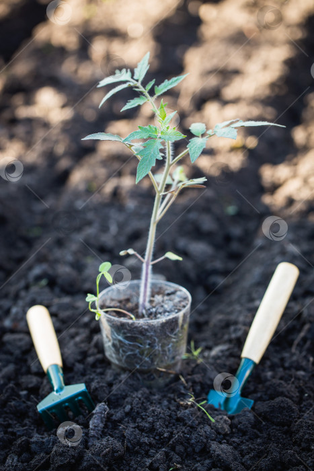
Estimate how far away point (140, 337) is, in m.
0.79
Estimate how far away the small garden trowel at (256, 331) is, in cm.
81.4
